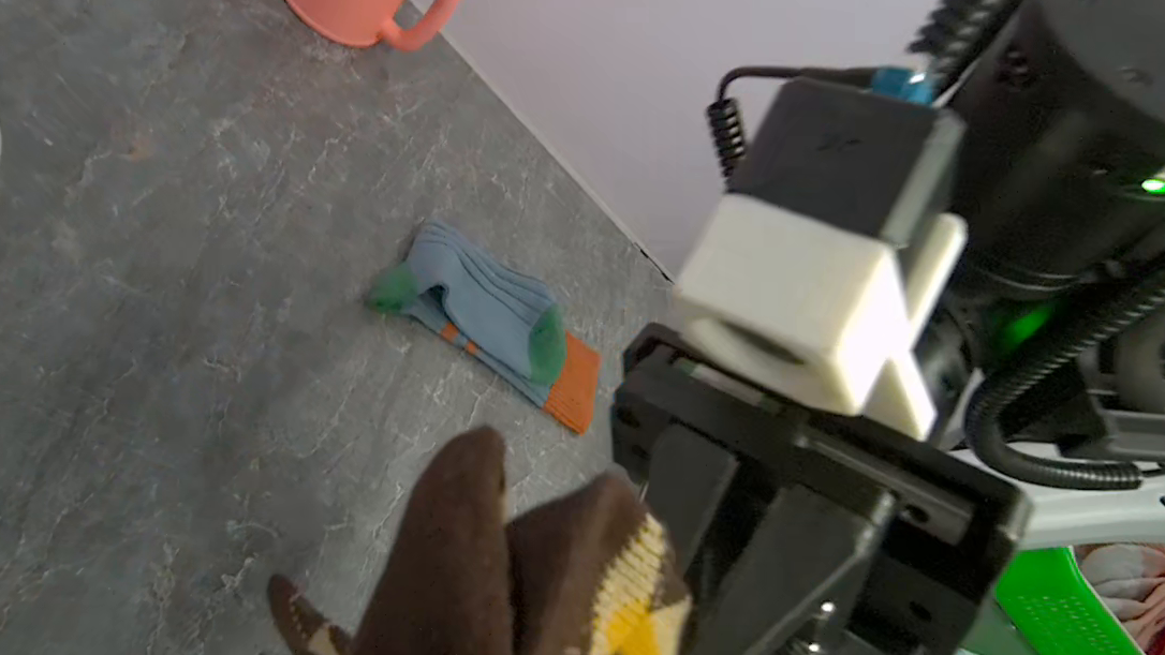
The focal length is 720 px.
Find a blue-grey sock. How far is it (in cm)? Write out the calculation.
Position in the image: (496, 323)
Edge pixels: (398, 260), (565, 358)
Size in pixels = √((565 - 398)² + (358 - 260)²) = 194 px
Real size ≈ 13.9 cm
Depth = focal length × real size / size in pixels = 720 × 13.9 / 194 = 51.6 cm
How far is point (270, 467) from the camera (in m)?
0.399
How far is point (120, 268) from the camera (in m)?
0.399
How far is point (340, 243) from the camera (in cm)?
49.0
